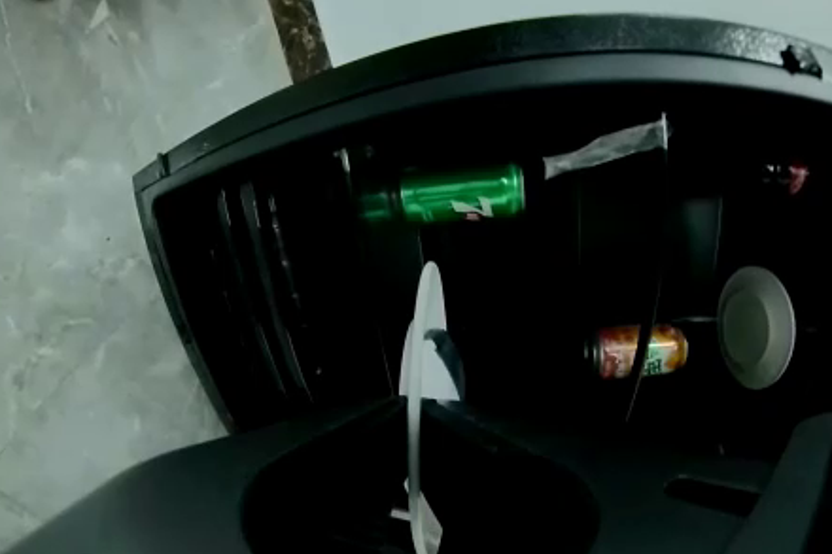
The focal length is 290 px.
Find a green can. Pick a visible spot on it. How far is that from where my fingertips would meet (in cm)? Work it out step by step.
Where the fingertips would meet: pixel (424, 396), depth ≈ 11.0 cm
Green can: pixel (477, 193), depth ≈ 23.6 cm
Forward = object depth − fingertip depth = 23.6 − 11.0 = 12.6 cm
Right of the fingertips ≈ 5.4 cm
Down from the fingertips ≈ -11.4 cm
Distance = √(forward² + right² + down²) = √(12.6² + 5.4² + (-11.4)²) = 17.8 cm
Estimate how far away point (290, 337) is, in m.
0.272
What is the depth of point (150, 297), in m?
0.253
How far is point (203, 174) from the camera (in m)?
0.182
